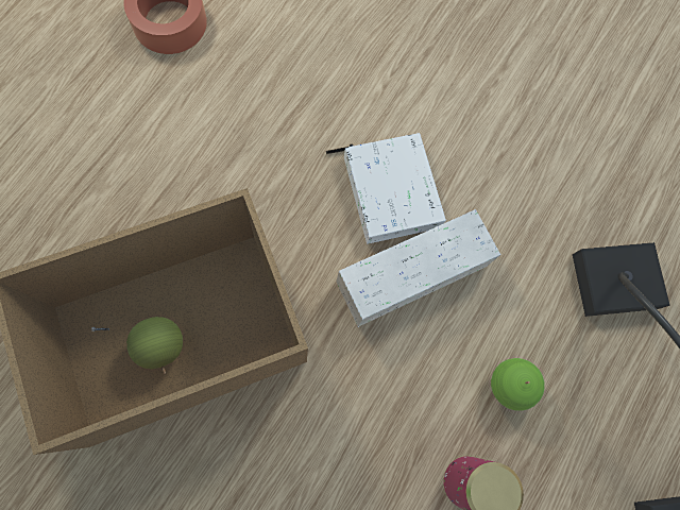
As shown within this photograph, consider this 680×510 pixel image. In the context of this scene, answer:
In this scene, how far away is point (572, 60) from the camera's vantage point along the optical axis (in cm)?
98.0

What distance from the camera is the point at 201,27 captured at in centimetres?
93.1

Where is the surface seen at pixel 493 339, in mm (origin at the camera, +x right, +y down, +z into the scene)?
(216, 119, 852)

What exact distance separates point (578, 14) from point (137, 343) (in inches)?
33.88

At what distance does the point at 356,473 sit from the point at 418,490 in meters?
0.084

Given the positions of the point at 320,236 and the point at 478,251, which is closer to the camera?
the point at 478,251

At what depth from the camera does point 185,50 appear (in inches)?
37.02

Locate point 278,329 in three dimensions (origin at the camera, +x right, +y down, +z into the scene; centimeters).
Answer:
(-8.4, 10.3, 83.4)

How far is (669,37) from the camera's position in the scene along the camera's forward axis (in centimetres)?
100.3

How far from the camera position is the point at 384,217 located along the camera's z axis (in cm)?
85.2

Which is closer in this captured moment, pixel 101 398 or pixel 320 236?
pixel 101 398

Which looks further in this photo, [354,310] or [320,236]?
[320,236]

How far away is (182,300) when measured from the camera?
2.745 ft

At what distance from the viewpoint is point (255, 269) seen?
0.854m

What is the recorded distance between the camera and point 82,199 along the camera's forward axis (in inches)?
34.20

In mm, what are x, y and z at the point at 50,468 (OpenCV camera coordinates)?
(-370, 272, 773)

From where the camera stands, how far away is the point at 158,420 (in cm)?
79.6

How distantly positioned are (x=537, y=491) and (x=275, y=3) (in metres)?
0.822

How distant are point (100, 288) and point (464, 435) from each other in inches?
20.90

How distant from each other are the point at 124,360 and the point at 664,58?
958 mm

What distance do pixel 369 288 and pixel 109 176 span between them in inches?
16.29
